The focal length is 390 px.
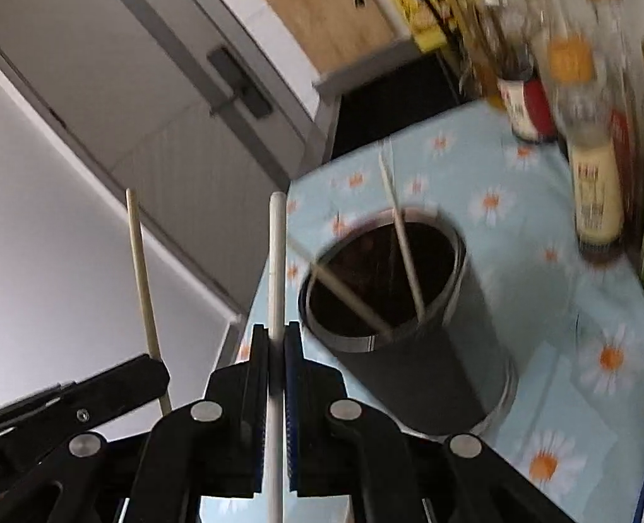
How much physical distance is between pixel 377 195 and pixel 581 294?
347 mm

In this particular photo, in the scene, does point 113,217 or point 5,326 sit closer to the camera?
point 5,326

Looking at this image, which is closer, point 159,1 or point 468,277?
point 468,277

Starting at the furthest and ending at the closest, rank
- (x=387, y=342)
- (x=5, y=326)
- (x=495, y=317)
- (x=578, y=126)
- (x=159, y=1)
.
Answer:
1. (x=5, y=326)
2. (x=159, y=1)
3. (x=495, y=317)
4. (x=578, y=126)
5. (x=387, y=342)

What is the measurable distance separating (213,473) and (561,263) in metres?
0.36

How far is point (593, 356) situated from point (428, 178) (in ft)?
1.15

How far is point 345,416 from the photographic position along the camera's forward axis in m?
0.08

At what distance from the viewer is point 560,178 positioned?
1.271ft

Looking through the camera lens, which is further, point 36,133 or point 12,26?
point 36,133

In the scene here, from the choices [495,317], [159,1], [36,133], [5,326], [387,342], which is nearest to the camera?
[387,342]

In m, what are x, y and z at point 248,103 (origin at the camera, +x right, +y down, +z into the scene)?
(-0.228, -0.506, 1.157)

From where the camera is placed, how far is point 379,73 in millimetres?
955

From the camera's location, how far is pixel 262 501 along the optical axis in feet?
1.05

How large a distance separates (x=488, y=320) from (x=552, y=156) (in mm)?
311

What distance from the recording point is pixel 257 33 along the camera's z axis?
3.208 feet

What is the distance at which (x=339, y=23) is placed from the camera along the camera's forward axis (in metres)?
0.92

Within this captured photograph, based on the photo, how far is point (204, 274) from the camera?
1.80 meters

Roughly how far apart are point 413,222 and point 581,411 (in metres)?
0.20

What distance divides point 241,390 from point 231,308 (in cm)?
192.4

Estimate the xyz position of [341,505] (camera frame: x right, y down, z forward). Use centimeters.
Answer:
(2.3, 20.8, 28.4)

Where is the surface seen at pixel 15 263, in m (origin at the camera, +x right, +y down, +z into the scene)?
(-1.096, 0.023, 1.080)

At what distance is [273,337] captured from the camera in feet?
0.38

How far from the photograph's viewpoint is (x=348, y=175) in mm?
663
